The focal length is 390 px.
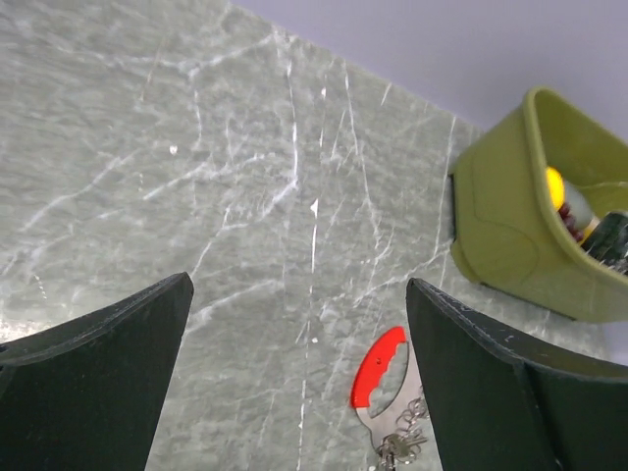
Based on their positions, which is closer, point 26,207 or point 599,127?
point 26,207

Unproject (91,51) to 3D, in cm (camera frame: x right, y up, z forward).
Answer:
(-24.0, 20.3, 41.3)

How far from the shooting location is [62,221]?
34.1 centimetres

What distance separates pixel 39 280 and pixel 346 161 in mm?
379

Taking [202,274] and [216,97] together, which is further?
[216,97]

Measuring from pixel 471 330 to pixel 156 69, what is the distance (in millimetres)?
469

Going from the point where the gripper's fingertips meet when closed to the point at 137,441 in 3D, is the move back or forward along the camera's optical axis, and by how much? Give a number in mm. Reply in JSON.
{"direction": "back", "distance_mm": 43}

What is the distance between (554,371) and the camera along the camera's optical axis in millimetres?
62

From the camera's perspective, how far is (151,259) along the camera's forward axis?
14.39 inches

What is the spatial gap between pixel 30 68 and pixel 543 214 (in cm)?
55.8

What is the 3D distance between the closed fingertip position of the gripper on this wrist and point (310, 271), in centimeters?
29.6

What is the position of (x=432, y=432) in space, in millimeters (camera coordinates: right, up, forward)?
(139, -226, 443)

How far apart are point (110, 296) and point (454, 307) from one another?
1.046 ft

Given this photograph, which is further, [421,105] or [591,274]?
[421,105]

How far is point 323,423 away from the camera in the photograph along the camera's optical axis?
38.7cm

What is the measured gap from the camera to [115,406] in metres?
0.094

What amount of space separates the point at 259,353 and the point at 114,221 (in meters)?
0.189

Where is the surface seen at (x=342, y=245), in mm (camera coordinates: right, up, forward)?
(38, -10, 480)

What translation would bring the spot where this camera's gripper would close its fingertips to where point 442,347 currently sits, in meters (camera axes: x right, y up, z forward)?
(0.043, -0.014, -0.041)

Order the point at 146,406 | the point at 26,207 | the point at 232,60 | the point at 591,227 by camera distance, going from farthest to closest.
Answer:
the point at 591,227 → the point at 232,60 → the point at 26,207 → the point at 146,406

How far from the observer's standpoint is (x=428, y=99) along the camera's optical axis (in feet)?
2.247

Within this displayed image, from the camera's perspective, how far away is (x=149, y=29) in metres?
0.459

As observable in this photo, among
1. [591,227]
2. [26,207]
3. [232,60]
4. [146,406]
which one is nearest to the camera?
[146,406]

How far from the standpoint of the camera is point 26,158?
34.6cm

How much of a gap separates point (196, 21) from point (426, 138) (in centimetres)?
39.0

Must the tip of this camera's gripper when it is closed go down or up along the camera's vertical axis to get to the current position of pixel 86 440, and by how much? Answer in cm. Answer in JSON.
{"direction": "down", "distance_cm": 2.6}

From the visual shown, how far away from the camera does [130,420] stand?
102 millimetres
